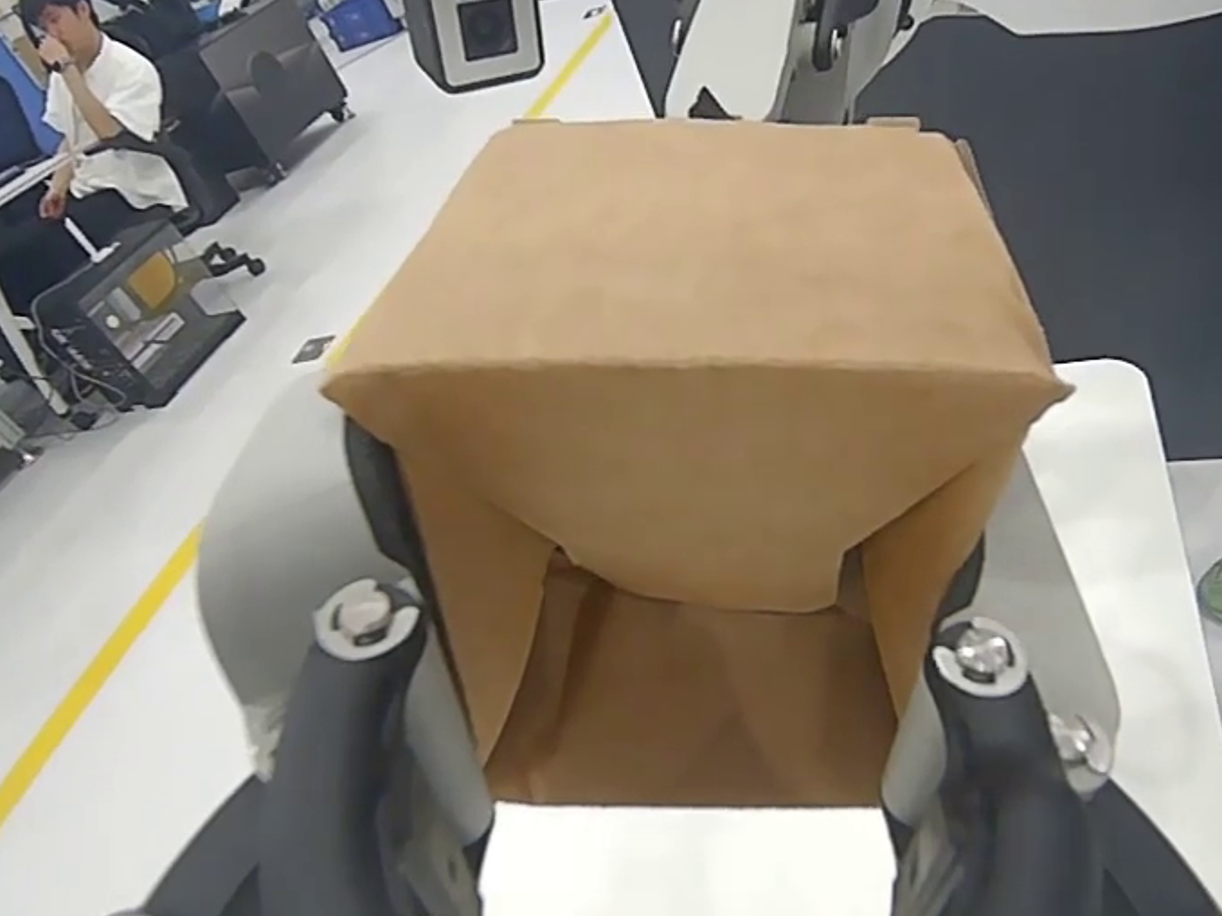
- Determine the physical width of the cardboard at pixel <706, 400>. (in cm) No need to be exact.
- 7 cm
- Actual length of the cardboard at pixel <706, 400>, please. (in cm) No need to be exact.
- 11 cm
